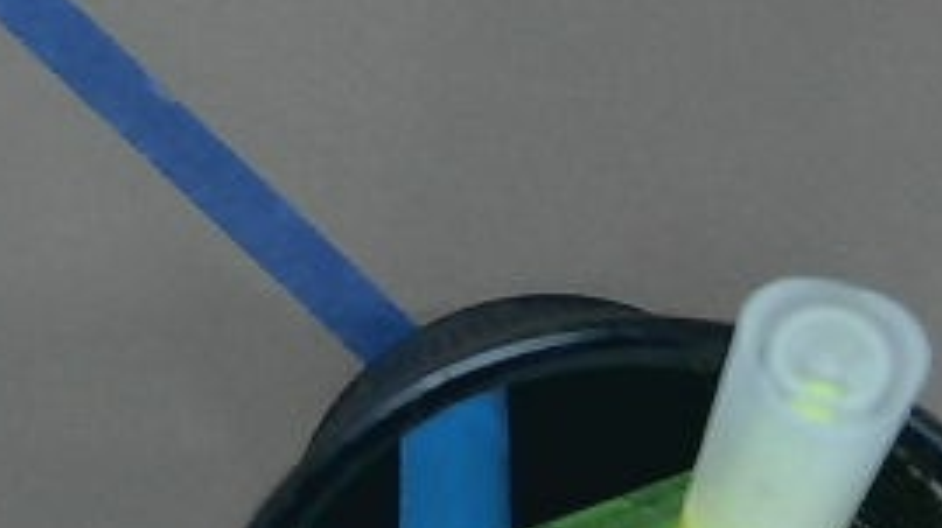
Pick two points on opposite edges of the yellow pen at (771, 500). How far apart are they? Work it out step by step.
Actual span ≈ 1.5 cm
Endpoints: (694, 475), (844, 525)
Span in pixels = √((844 - 694)² + (525 - 475)²) = 158 px
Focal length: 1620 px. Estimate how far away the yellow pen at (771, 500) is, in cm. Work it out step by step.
Depth = focal length × actual span / span in pixels = 1620 × 1.5 / 158 = 15.4 cm
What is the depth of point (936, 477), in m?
0.165
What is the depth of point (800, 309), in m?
0.142
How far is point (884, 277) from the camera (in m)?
0.251
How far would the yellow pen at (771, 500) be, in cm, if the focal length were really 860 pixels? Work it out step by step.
Depth = focal length × actual span / span in pixels = 860 × 1.5 / 158 = 8.2 cm
